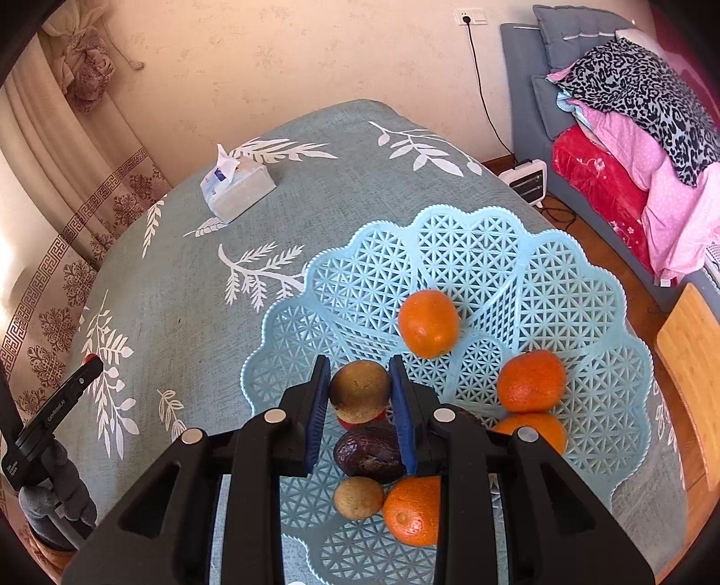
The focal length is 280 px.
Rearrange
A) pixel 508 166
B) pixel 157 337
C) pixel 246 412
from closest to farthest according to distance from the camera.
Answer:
pixel 246 412 → pixel 157 337 → pixel 508 166

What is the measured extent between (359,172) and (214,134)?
0.963 m

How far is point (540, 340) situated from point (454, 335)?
0.186 ft

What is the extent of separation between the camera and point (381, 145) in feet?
1.115

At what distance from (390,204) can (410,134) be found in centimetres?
16.2

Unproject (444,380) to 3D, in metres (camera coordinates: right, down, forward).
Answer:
(0.053, 0.052, 0.157)

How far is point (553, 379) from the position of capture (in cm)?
10.5

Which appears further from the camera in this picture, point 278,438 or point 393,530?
point 393,530

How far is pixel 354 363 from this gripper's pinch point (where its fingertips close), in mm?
14

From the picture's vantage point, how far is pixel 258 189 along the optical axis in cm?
34.4

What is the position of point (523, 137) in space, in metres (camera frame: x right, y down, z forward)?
(0.884, -0.837, 1.096)

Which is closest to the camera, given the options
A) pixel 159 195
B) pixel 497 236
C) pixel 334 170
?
pixel 497 236

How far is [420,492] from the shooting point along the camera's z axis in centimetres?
9.7

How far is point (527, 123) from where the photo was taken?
1.005m

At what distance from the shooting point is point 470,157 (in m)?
0.268

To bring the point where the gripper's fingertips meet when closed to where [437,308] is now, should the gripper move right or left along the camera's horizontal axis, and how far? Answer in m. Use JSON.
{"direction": "right", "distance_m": 0.044}

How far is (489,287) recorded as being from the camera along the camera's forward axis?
0.163 m

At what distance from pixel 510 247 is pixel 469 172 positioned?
141 millimetres

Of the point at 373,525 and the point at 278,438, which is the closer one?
the point at 278,438

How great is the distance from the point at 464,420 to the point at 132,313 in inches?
17.81

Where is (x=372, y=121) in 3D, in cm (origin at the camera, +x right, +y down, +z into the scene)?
(2.7, -28.9, 39.5)

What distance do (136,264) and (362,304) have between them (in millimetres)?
487

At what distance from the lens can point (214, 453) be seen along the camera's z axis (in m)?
0.063

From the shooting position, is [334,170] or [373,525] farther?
[334,170]

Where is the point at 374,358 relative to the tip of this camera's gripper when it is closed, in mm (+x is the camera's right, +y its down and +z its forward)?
(10, 6, 52)

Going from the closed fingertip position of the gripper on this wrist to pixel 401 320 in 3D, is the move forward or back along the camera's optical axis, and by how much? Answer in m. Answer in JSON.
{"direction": "forward", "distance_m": 0.034}

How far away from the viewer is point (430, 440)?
7.0 centimetres
